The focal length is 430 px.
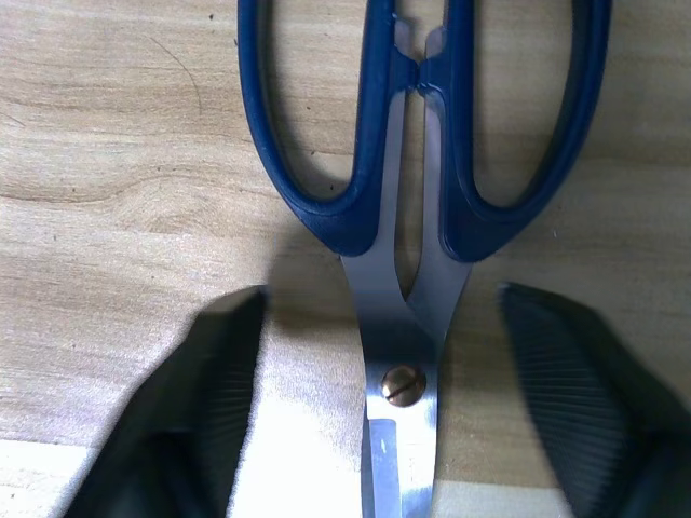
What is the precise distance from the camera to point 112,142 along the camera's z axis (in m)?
0.111

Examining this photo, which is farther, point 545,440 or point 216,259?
point 216,259

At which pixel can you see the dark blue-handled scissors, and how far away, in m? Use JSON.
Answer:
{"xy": [417, 204], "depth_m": 0.103}

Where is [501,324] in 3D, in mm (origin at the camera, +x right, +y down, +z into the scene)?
(39, 16, 106)

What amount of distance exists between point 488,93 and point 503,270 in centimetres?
4.4

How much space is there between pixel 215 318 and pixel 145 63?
0.073m

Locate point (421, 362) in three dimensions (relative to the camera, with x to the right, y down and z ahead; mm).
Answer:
(18, 24, 102)

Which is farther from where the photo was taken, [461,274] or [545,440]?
[461,274]

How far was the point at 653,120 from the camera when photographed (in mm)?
103

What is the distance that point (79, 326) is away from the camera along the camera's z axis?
0.370 feet

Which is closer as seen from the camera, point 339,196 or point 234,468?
point 234,468

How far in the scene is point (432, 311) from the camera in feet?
0.334

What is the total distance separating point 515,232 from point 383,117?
4.1 cm

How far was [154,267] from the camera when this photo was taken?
11.1 centimetres

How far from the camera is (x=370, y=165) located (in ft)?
0.323

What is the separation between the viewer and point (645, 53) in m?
0.102

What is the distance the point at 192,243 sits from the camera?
110 millimetres
